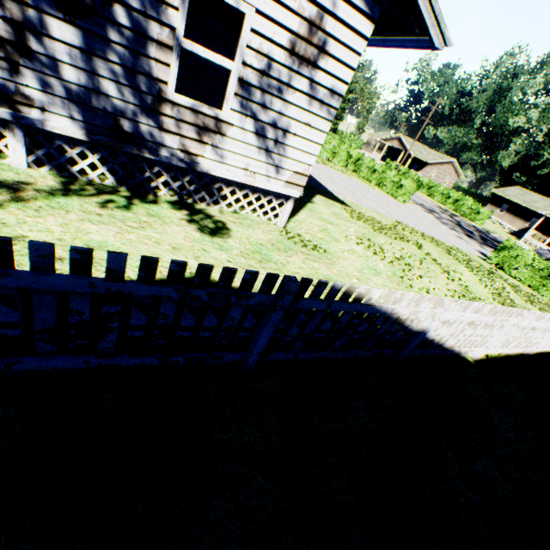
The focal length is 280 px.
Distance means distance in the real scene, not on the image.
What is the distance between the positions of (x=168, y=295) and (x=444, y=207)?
1789 inches

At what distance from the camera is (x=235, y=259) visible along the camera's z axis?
4820mm

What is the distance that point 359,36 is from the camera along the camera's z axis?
193 inches

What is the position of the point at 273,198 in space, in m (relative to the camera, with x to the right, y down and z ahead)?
(-0.03, -1.80, 6.43)

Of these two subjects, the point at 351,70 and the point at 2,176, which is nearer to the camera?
the point at 2,176

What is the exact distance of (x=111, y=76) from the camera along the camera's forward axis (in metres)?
4.14

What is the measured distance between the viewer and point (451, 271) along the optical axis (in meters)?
8.93

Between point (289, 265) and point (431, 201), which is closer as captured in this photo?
point (289, 265)

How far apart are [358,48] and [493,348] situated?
20.7 ft

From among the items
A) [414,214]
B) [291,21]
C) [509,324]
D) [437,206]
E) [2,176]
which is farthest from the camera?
[437,206]

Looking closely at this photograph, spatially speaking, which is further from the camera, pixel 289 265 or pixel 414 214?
pixel 414 214

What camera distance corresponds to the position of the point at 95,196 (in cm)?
462

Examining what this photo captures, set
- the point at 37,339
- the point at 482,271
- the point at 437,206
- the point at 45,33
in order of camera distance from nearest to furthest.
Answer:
the point at 37,339, the point at 45,33, the point at 482,271, the point at 437,206

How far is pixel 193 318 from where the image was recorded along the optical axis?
7.63 ft

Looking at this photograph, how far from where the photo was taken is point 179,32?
408 cm

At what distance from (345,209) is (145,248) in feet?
25.1

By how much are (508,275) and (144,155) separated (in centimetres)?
2320

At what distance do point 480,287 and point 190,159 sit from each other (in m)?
10.1

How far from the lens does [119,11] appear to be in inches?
148

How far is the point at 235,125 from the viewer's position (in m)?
5.12

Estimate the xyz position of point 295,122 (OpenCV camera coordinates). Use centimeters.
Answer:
(40, -302, 544)

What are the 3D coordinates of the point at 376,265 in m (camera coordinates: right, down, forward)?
(2.60, -0.23, 7.02)

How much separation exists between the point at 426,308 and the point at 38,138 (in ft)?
20.9
